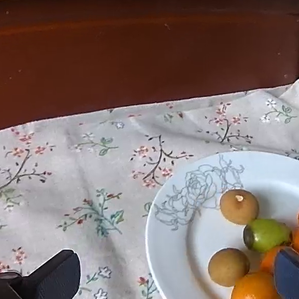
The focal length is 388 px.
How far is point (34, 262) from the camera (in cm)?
25.3
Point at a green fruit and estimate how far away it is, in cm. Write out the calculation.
Position in the image: (268, 235)
Endpoints: (244, 242), (286, 225)
Size in pixels = √((286 − 244)² + (242 − 225)²) = 45 px
Real size ≈ 3.4 cm
Distance from the camera = focal length × real size / size in pixels = 388 × 3.4 / 45 = 29.3 cm
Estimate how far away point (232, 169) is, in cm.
33.7
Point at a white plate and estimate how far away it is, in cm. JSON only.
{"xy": [178, 261], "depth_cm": 26.0}
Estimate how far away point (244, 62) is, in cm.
39.9
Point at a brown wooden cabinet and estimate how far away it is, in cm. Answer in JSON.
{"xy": [115, 49], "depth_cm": 32.7}
